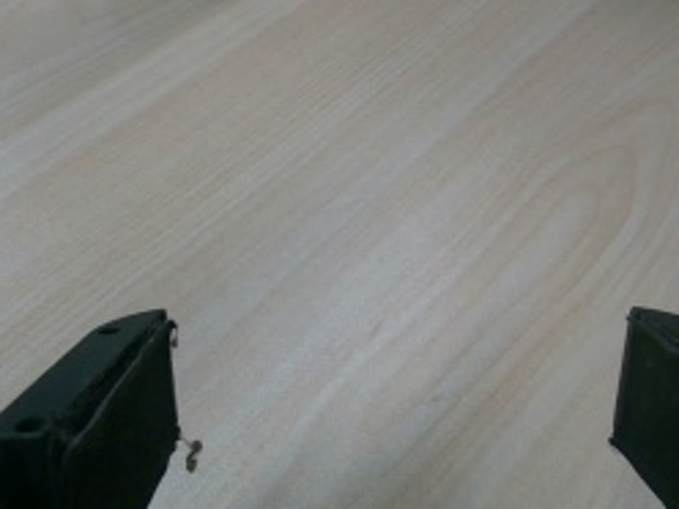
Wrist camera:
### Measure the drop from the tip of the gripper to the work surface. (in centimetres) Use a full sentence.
The fingertips are 3.1 cm off the work surface.

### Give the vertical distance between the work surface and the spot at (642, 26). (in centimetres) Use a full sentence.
Measured up from the work surface, the spot at (642, 26) is at 0.0 cm.

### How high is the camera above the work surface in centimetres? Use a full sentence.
The lens's height over the work surface is 12.9 cm.

